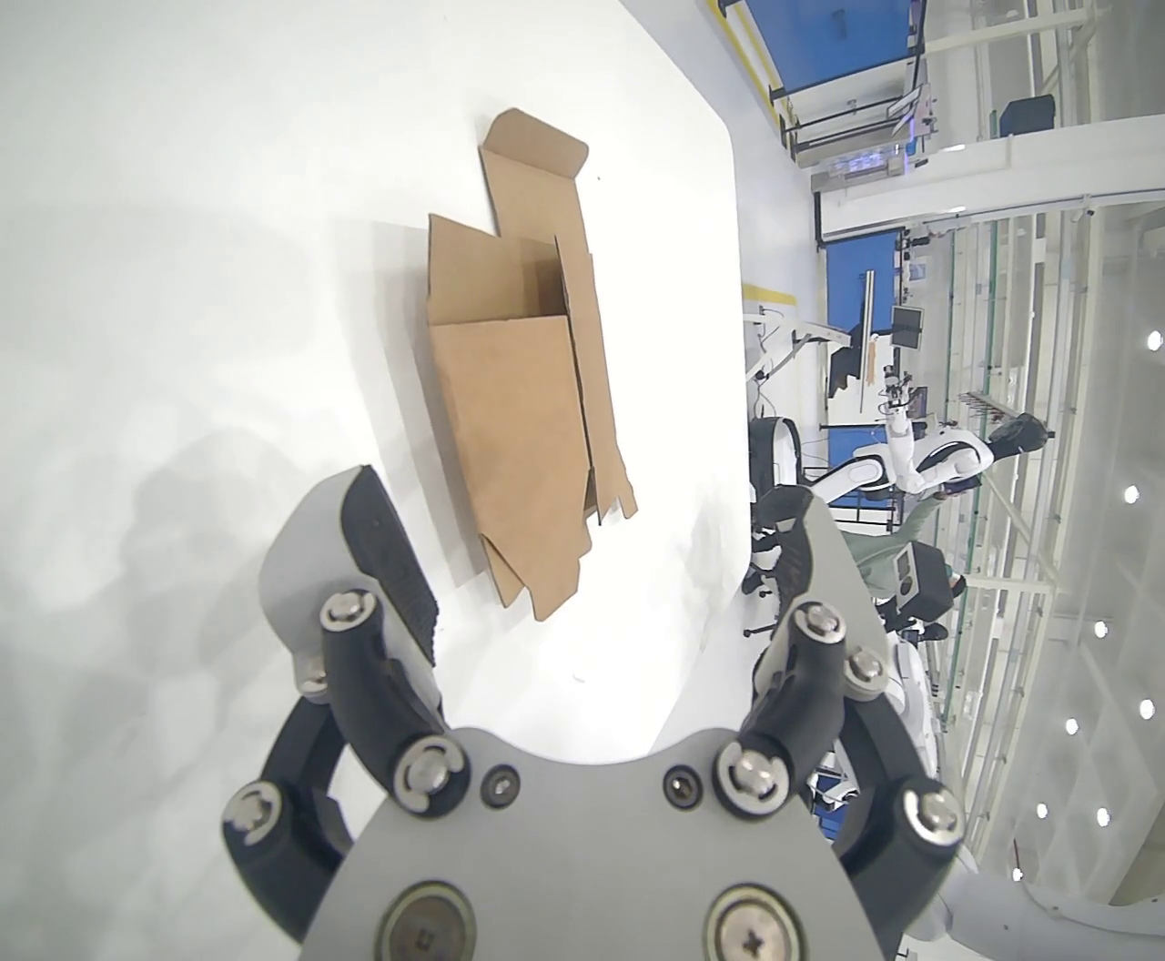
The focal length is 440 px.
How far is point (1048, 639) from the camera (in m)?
4.393
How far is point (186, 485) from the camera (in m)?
0.115
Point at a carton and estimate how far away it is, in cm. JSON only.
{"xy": [515, 328], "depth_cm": 18.2}
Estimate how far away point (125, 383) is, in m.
0.103
